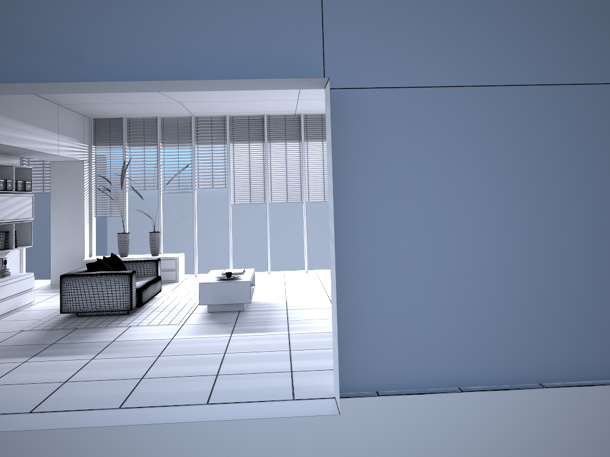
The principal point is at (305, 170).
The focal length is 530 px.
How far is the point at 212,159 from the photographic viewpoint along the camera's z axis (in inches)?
398

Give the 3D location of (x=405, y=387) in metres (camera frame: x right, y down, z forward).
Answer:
(0.73, 1.58, 3.81)

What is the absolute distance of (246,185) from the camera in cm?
1012

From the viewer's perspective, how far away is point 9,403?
3783mm

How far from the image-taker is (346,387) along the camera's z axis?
379 centimetres

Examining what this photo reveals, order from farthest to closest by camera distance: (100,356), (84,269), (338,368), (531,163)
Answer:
(84,269) > (100,356) > (531,163) > (338,368)

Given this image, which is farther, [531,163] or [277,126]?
[277,126]

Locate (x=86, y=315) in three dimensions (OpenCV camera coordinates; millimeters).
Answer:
(-2766, 1833, 6634)

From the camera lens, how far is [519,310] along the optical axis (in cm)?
389

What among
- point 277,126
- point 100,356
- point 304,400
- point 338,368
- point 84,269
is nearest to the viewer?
point 338,368

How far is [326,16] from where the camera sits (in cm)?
393

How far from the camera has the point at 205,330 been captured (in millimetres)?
5742

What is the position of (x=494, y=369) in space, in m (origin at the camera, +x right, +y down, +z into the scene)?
(1.39, 1.46, 3.85)

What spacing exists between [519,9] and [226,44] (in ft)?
7.36

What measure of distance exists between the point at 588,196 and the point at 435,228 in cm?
120

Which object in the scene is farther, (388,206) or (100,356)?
(100,356)

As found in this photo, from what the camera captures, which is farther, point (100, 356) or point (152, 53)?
point (100, 356)

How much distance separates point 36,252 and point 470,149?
16.9m

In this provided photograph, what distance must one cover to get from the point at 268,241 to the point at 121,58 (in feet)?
21.4

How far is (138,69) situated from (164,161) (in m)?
6.41

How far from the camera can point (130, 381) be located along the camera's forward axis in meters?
4.16

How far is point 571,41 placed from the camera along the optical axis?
4019 mm

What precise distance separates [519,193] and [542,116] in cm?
61
